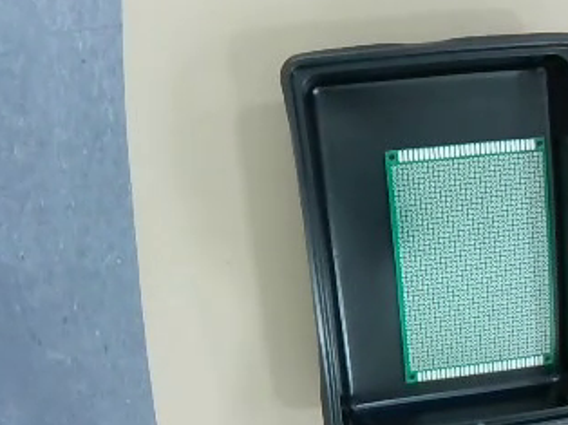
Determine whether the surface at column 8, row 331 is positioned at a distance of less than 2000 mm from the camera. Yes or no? yes
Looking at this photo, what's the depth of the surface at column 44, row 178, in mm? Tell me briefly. 1214 mm from the camera.
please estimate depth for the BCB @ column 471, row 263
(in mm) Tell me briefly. Somewhere near 311 mm.
